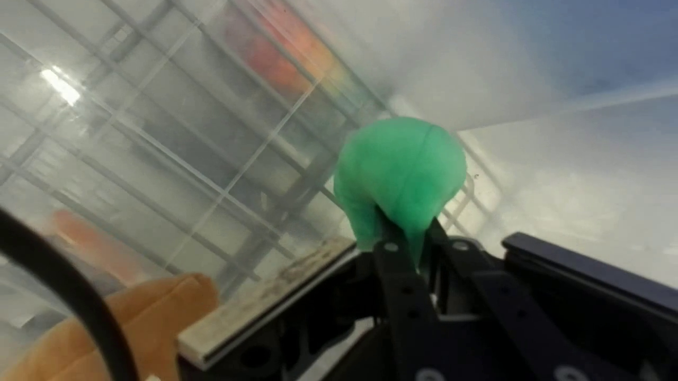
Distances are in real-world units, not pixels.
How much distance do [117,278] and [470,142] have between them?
0.20m

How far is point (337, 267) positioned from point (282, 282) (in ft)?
0.06

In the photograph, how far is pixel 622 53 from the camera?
111 mm

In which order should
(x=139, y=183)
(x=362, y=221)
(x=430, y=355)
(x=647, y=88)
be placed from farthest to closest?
(x=139, y=183) > (x=362, y=221) > (x=647, y=88) > (x=430, y=355)

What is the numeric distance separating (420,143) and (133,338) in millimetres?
133

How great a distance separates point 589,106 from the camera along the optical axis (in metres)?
0.14

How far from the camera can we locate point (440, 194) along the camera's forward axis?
143 millimetres

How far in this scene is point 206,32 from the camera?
7.24 inches

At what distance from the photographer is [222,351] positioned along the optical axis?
8.3 cm

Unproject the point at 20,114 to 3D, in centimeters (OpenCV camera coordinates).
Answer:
(-13.6, -3.3, 16.6)

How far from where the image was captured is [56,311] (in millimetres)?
184

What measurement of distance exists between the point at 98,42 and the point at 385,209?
0.14m

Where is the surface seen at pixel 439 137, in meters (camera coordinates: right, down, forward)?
(0.037, -0.020, 0.145)

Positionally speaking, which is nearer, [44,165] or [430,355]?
[430,355]

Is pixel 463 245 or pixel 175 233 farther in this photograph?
pixel 175 233

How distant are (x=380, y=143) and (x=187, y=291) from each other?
0.10 metres

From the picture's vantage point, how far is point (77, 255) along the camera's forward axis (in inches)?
7.20

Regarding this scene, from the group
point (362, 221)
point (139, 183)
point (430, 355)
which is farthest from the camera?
point (139, 183)

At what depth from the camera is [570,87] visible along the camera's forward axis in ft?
0.44

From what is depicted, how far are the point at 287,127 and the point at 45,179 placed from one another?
0.11 metres

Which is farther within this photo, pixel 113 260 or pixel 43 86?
pixel 113 260

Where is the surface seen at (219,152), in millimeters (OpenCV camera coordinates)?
(-61, -20, 196)

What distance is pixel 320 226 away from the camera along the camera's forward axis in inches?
8.76
